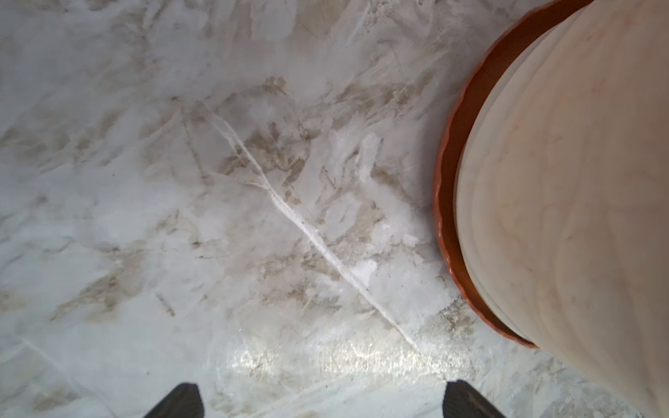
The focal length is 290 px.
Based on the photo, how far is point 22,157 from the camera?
162 mm

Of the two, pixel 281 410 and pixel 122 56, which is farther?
pixel 281 410

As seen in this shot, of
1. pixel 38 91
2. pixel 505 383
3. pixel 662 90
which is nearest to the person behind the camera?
pixel 662 90

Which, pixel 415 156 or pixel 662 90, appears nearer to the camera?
pixel 662 90

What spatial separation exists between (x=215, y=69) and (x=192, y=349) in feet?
0.549

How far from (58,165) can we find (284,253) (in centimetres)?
14.1

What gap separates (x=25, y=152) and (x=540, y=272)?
0.272m

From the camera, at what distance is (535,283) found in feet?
0.411

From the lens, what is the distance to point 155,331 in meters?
0.178

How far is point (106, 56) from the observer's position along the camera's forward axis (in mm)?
167

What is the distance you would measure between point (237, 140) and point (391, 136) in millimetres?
100

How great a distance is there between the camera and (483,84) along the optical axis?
183mm

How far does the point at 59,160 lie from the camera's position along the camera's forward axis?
0.541ft

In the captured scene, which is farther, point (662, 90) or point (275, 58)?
point (275, 58)

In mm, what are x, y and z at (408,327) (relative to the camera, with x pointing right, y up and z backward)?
(54, -82, -209)

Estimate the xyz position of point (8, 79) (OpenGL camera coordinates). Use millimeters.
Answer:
(-181, 67, -159)

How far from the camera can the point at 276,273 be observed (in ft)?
0.623

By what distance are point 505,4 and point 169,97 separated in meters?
0.225

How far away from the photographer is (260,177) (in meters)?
0.185

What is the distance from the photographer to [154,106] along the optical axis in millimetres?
173

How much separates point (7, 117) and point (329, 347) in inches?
9.15

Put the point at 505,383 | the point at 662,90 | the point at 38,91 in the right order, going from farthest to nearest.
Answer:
the point at 505,383 → the point at 38,91 → the point at 662,90

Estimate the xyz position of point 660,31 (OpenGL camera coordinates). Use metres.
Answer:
(0.095, 0.048, -0.092)
